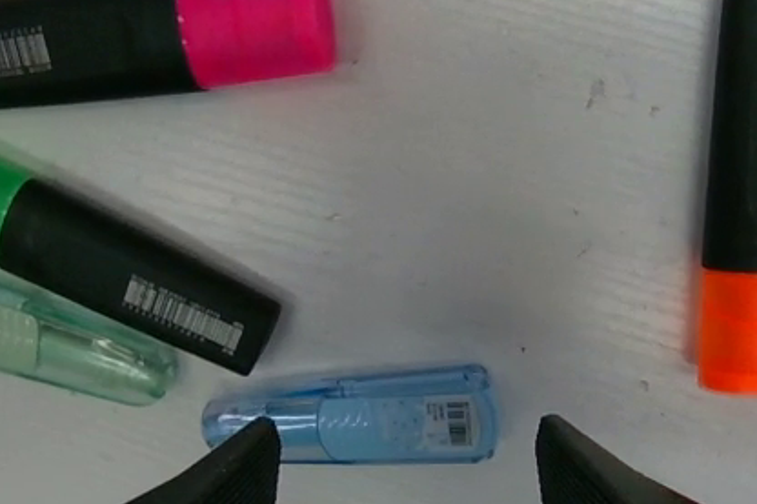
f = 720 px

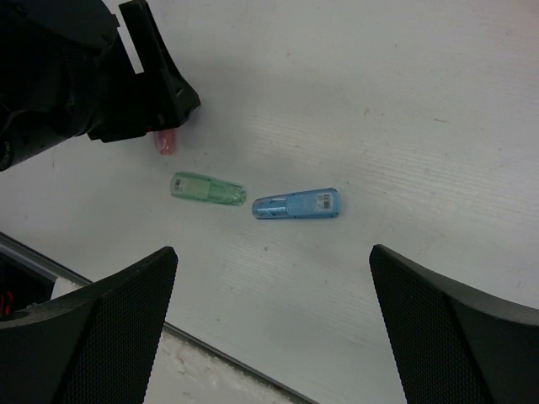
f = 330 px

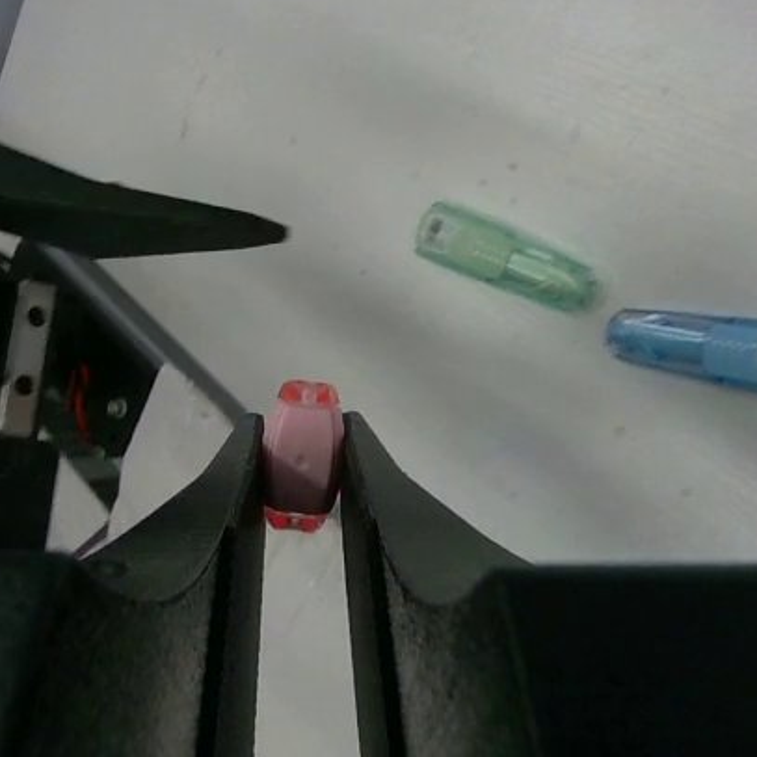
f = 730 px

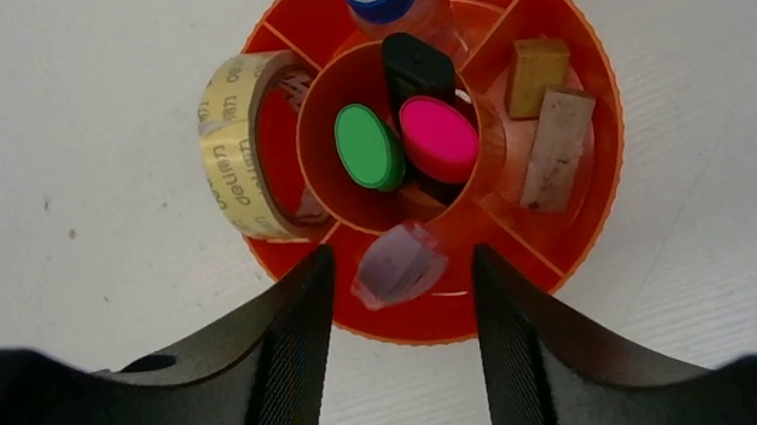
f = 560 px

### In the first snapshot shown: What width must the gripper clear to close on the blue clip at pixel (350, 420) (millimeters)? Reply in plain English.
Side to side, the width of the blue clip at pixel (350, 420) is about 25 mm.

